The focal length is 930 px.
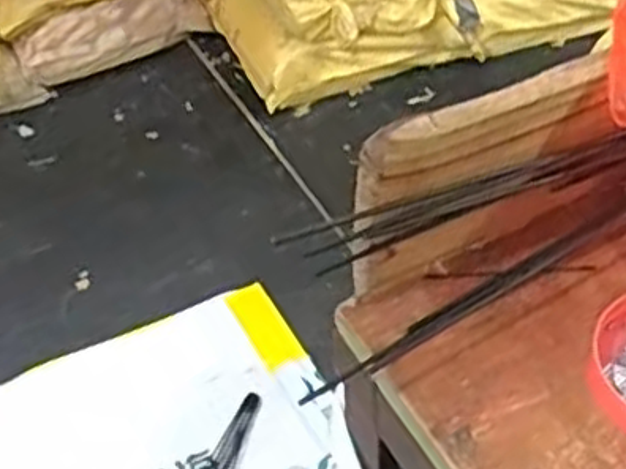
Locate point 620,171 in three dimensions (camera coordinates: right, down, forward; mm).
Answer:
(163, -34, 484)

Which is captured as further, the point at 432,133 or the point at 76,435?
the point at 76,435

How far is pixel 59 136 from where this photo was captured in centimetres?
178.1

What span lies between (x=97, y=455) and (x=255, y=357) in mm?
258

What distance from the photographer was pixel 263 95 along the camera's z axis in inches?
65.18

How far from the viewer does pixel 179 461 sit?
1.27 metres

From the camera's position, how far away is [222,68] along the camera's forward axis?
181.8 centimetres

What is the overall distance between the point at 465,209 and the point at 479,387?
0.279 feet

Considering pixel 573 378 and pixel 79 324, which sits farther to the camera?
pixel 79 324

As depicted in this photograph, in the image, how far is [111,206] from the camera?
64.99 inches

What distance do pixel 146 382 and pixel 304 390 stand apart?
232 mm

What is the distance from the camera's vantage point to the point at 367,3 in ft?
5.33

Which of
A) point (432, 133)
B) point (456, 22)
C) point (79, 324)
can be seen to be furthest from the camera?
point (456, 22)

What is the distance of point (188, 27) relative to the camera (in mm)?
1854

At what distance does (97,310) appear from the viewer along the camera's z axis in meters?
1.47

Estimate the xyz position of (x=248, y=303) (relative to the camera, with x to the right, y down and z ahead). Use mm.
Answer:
(-98, 108, 1447)

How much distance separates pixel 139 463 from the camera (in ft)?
4.18

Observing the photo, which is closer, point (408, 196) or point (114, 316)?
point (408, 196)

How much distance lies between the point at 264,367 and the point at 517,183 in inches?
38.34

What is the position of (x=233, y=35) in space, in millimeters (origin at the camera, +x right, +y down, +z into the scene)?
(-147, -372, 1773)

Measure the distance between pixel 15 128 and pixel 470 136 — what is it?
1543 mm

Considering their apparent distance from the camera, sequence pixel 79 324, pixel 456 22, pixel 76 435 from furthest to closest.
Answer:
1. pixel 456 22
2. pixel 79 324
3. pixel 76 435

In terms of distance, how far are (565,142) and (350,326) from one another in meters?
0.13
